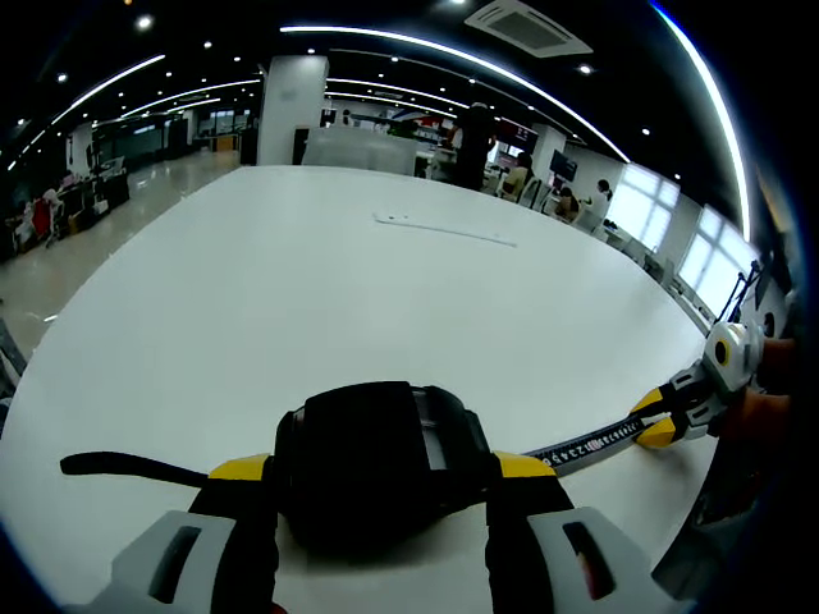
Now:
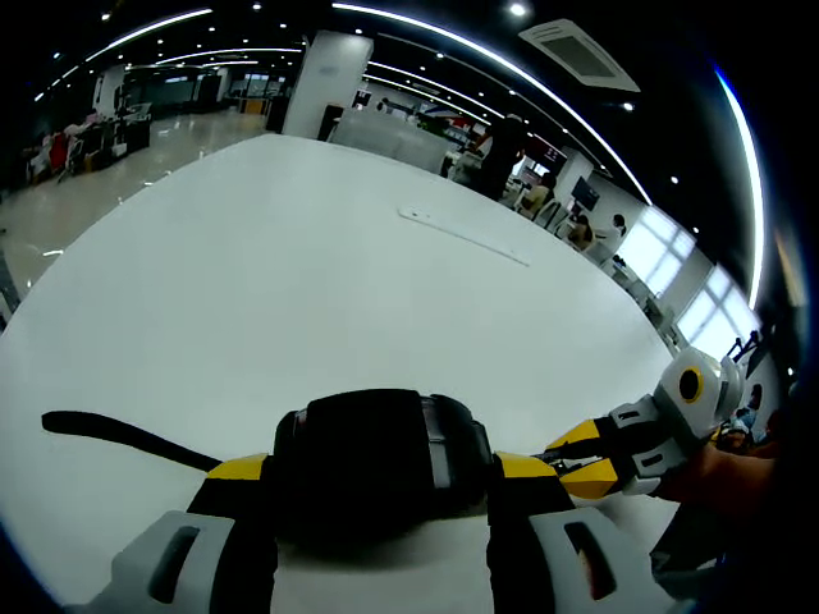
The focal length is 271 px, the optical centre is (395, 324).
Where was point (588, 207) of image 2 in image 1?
[568, 179]
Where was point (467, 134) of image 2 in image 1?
[438, 132]
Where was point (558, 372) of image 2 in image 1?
[564, 344]
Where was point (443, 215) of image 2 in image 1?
[424, 213]
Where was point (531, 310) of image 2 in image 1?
[526, 288]
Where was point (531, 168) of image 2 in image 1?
[505, 151]
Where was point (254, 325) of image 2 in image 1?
[250, 349]
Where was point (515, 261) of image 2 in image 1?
[502, 244]
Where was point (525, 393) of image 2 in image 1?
[532, 370]
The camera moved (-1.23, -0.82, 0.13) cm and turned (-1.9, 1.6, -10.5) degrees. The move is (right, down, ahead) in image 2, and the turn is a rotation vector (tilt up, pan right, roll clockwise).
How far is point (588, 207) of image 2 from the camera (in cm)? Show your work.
Match in image 1: (568, 179)
Lens distortion: too large to triangulate
Depth ≈ 340.7 cm
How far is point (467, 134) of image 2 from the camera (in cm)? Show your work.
Match in image 1: (438, 132)
Lens distortion: too large to triangulate
Depth ≈ 457.4 cm
